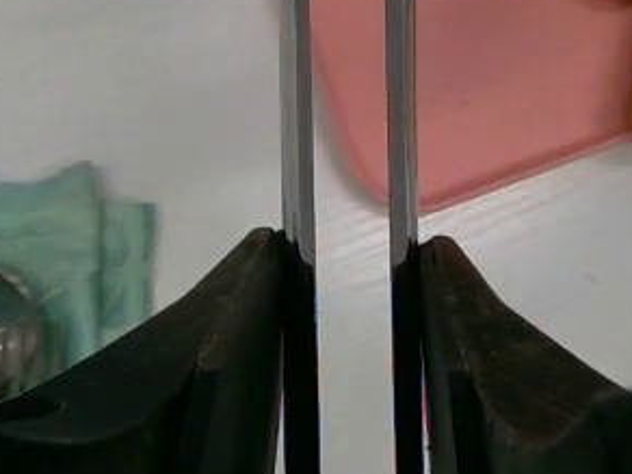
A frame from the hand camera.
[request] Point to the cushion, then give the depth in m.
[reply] There isn't a cushion in this view.
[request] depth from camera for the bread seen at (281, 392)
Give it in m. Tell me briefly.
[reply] No bread in view, so I can't say.
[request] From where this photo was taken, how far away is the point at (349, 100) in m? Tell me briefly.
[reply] 0.380 meters.
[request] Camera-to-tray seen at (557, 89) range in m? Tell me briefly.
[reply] It's roughly 0.395 meters from the lens.
